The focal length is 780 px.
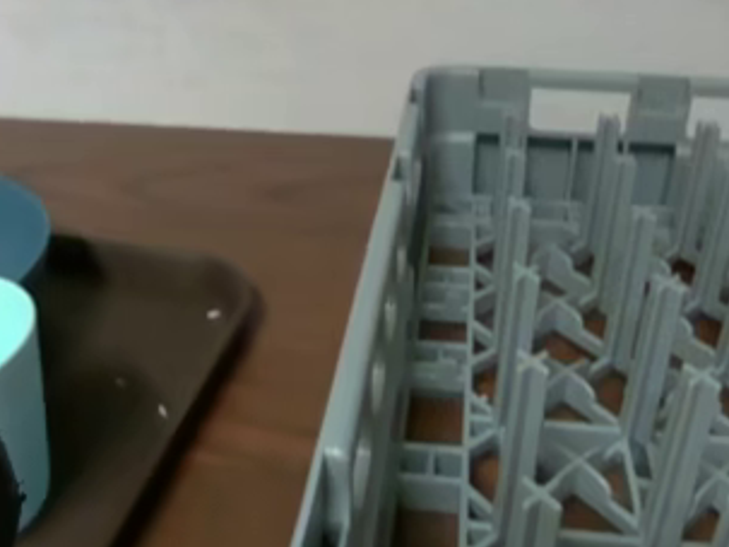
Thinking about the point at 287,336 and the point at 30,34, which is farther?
the point at 30,34

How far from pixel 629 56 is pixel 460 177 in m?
0.180

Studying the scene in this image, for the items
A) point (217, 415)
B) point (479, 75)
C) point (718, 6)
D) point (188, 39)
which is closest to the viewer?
point (217, 415)

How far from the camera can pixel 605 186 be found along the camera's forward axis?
1.439 ft

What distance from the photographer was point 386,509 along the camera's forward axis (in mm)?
276

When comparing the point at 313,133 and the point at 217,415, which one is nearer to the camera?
the point at 217,415

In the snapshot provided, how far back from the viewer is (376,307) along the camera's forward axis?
25.9 centimetres

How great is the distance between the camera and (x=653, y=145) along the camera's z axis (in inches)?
18.46

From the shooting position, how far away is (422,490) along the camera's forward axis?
0.309 meters

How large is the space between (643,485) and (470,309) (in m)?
0.124

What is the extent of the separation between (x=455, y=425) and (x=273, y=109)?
1.178 ft

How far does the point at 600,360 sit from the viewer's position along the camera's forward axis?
0.366m

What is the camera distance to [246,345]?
15.96 inches

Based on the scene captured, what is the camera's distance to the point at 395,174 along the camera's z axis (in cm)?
34.6

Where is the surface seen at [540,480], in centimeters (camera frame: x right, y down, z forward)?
(7.0, 8.1, 31.3)

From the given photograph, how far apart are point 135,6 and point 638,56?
1.257 feet

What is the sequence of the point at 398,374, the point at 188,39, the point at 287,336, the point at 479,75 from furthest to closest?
the point at 188,39
the point at 479,75
the point at 287,336
the point at 398,374

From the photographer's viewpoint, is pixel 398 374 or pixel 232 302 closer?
pixel 398 374

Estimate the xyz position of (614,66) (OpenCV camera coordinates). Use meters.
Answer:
(0.186, -0.154, 0.566)

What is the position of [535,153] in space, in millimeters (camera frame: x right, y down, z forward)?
(108, -76, 485)

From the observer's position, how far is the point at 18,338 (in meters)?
0.268

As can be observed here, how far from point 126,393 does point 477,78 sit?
26.5 cm

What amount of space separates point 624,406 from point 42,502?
236mm
